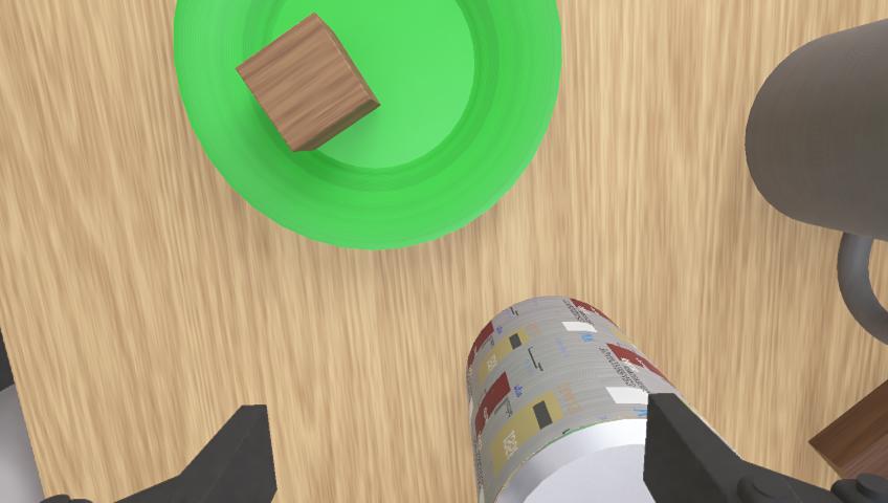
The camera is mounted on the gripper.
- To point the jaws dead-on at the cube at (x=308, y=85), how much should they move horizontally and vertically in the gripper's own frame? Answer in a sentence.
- Jog 4.9 centimeters to the left and 7.9 centimeters up.
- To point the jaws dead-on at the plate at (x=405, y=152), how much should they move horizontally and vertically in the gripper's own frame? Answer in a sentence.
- Jog 1.9 centimeters to the left and 5.5 centimeters up.
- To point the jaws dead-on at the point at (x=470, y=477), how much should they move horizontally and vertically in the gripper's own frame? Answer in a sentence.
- Jog 0.9 centimeters to the right and 9.7 centimeters down.
